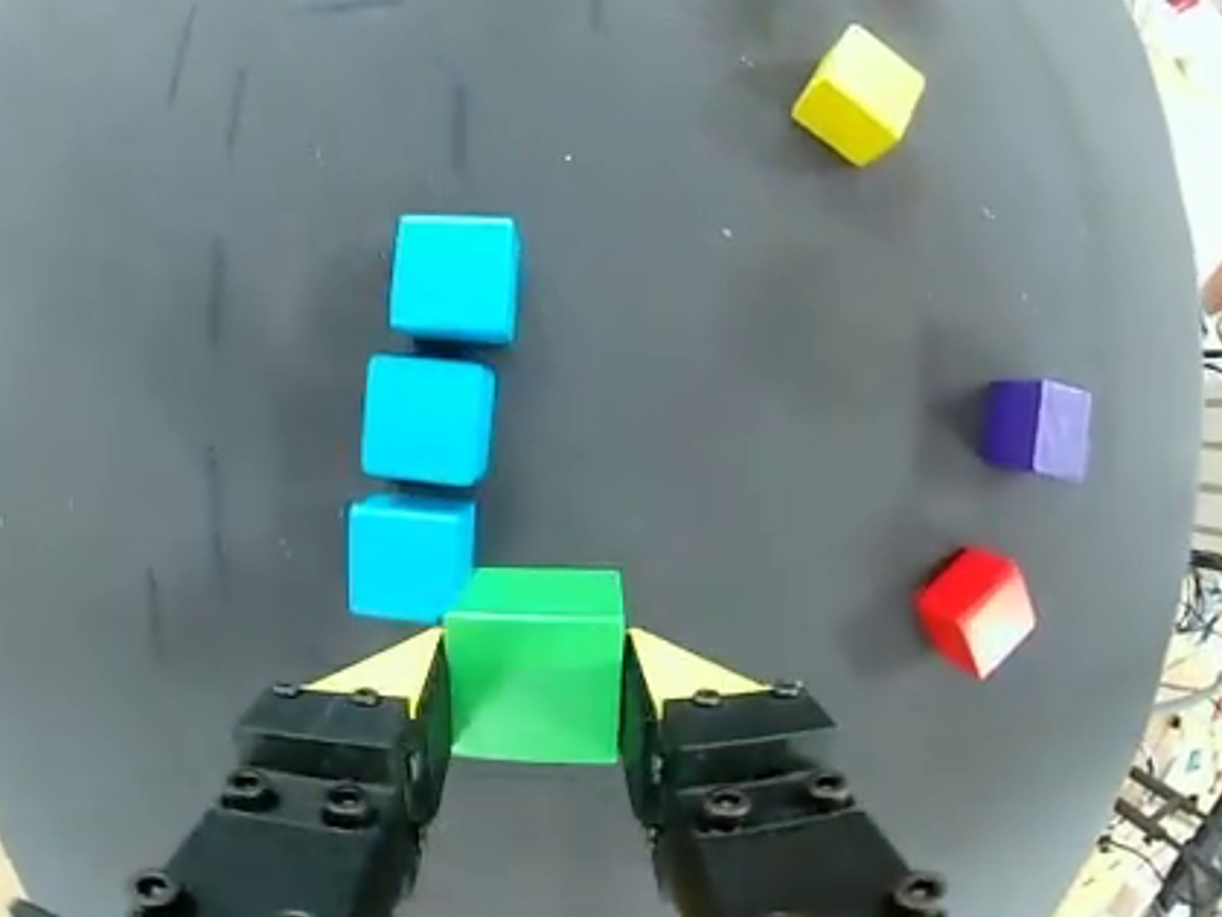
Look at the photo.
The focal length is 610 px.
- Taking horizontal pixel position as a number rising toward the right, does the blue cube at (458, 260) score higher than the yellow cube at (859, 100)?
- No
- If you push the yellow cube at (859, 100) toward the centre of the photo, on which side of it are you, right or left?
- Right
